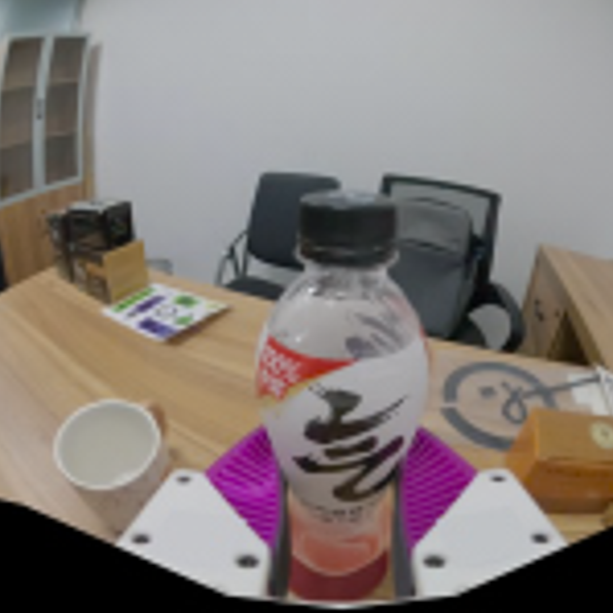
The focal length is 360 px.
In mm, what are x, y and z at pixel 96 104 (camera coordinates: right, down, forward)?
(-1583, -1410, 1964)

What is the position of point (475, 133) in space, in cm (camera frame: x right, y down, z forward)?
(68.4, -70.9, 124.1)

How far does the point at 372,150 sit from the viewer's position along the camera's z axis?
56.97 inches

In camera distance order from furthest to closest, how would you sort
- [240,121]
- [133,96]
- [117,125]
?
[117,125] > [133,96] > [240,121]

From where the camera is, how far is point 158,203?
2.039 metres

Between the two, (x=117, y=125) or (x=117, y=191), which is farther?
(x=117, y=191)

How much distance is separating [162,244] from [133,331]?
1.814 metres

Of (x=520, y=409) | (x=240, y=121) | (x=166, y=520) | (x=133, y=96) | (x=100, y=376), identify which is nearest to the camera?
(x=166, y=520)

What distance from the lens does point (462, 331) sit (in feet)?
3.728

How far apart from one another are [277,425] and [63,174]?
2763 millimetres

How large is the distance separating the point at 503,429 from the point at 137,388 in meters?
0.430

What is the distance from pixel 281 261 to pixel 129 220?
3.115 ft

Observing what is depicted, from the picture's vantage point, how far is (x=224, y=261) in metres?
1.512

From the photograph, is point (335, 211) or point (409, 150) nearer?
point (335, 211)

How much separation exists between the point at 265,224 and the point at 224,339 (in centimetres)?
106.4

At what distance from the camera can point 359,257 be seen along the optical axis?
0.087 meters

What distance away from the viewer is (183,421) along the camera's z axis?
0.359m

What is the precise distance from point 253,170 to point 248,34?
28.94 inches

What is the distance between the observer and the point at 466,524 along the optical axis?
0.230ft

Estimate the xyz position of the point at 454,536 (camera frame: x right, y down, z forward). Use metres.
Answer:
(0.033, 0.055, 0.066)

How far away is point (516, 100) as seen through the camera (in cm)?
110.8

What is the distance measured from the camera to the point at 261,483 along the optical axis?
10.0cm

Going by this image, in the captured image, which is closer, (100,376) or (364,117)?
(100,376)
